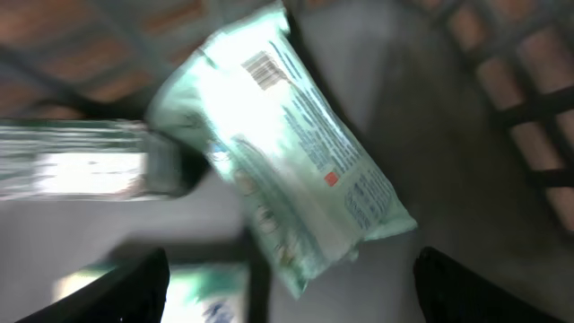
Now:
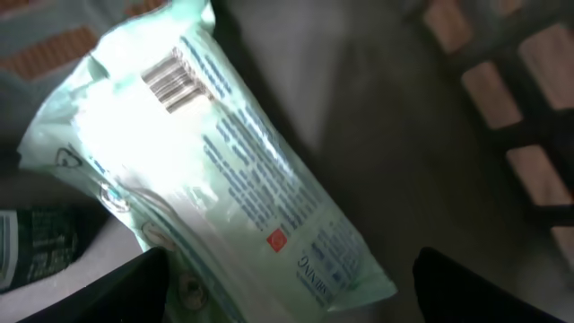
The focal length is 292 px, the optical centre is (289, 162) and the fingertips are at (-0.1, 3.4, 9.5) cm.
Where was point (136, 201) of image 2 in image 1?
[234, 150]
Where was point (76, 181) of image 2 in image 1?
[190, 139]
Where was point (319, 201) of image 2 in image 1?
[361, 155]
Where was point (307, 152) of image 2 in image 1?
[354, 128]
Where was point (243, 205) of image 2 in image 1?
[309, 153]
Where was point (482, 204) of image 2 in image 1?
[488, 170]
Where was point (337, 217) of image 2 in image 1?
[374, 167]
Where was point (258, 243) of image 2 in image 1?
[318, 180]
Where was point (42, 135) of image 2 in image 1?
[175, 103]
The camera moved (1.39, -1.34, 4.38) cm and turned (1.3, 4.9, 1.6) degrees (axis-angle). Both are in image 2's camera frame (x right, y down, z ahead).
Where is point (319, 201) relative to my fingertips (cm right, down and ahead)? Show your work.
In image 1: (361, 155)
Lens distortion: small
With the camera's turn undone = (361, 155) rotated by (-1.3, -4.9, -1.6) degrees = (335, 160)
Shift in y = 160 − 201 = -41 px
Pixels from centre = 160 − 162 = -2 px
Depth = (focal length × move down − pixels from centre × move ahead) / shift = (292 × (-1.34) − (-2) × 4.38) / (-41) = (-391.28 − (-8.76)) / (-41) = -382.52 / (-41) = 9.3 cm
Right of the camera = (x − centre x) × depth / focal length = (319 − 289) × 9.3 / 292 = 1.0 cm
Down from the camera = (y − centre y) × depth / focal length = (201 − 162) × 9.3 / 292 = 1.2 cm
From the fingertips = (right, down, depth) − fingertips = (1.0, 1.2, 9.3) − (-0.1, 3.4, 9.5) = (1.1, -2.2, -0.2) cm
If I closed now, would that point be between the fingertips? no
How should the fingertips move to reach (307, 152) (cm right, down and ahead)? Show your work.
In image 1: (354, 128)
Lens distortion: small
With the camera's turn undone = (354, 128) rotated by (-1.3, -4.9, -1.6) degrees = (327, 134)
Shift in x = 327 − 307 = 20 px
Pixels from centre = 327 − 289 = 38 px
Depth = (focal length × move right − pixels from centre × move ahead) / shift = (292 × 1.39 − 38 × 4.38) / 20 = (405.88 − 166.44) / 20 = 239.44 / 20 = 12.0 cm
Right of the camera = (x − centre x) × depth / focal length = (307 − 289) × 12.0 / 292 = 0.7 cm
Down from the camera = (y − centre y) × depth / focal length = (152 − 162) × 12.0 / 292 = -0.4 cm
From the fingertips = (right, down, depth) − fingertips = (0.7, -0.4, 12.0) − (-0.1, 3.4, 9.5) = (0.8, -3.8, 2.5) cm
If I closed now, would that point be between the fingertips? no
